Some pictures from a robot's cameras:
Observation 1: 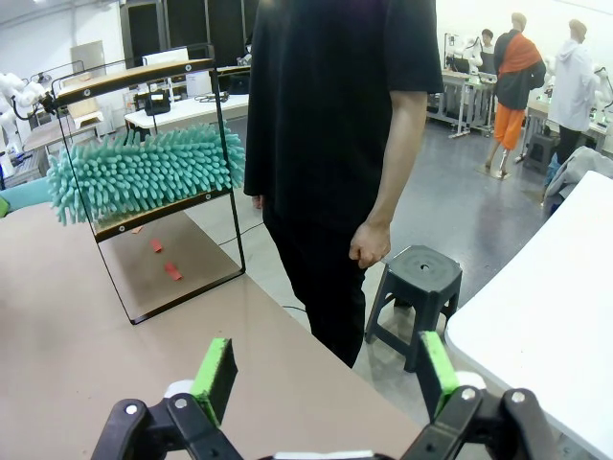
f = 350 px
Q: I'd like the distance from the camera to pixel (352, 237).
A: 0.75 meters
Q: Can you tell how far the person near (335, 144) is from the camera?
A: 0.63 meters
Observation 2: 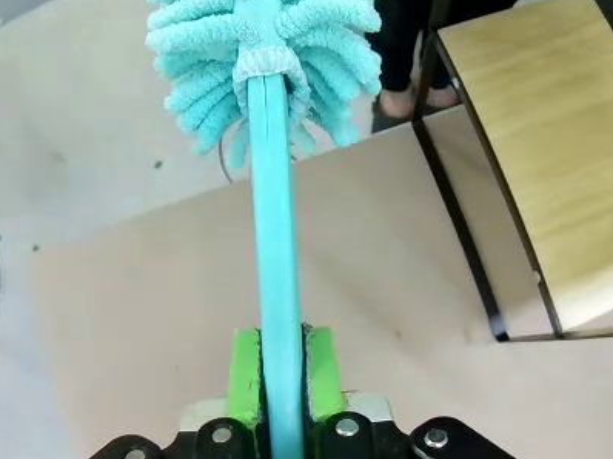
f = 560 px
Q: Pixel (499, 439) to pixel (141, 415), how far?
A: 0.31 meters
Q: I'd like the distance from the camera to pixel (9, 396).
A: 1.37 meters
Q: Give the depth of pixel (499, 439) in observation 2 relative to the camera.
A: 0.43 meters
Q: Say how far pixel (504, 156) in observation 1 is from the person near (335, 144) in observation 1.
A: 3.19 meters
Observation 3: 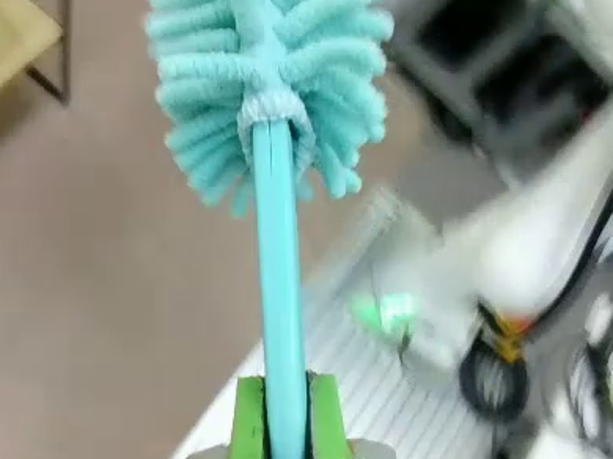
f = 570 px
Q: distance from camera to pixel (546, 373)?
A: 1.03 meters
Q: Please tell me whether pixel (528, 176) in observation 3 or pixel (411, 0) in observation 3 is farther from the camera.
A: Pixel (528, 176) in observation 3
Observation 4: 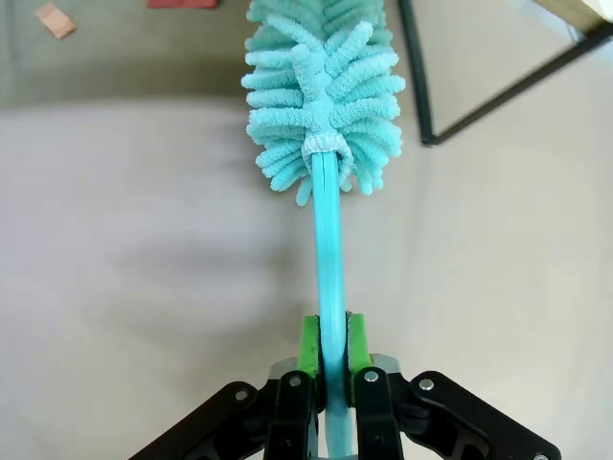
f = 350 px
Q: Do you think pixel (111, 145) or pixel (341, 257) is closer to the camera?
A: Pixel (341, 257)
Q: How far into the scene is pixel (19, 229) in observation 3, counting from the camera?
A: 0.63 meters
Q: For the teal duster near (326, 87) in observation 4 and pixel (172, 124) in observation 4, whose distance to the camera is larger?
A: Pixel (172, 124) in observation 4
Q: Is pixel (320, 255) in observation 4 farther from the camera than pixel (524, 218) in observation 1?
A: No
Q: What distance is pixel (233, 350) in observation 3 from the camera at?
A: 0.70 meters
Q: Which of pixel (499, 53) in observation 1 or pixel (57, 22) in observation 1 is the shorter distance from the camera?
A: Pixel (499, 53) in observation 1
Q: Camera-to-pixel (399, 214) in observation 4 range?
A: 0.22 meters
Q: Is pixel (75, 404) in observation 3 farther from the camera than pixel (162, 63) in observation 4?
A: Yes
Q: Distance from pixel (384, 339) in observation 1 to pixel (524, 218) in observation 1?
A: 1.83 meters
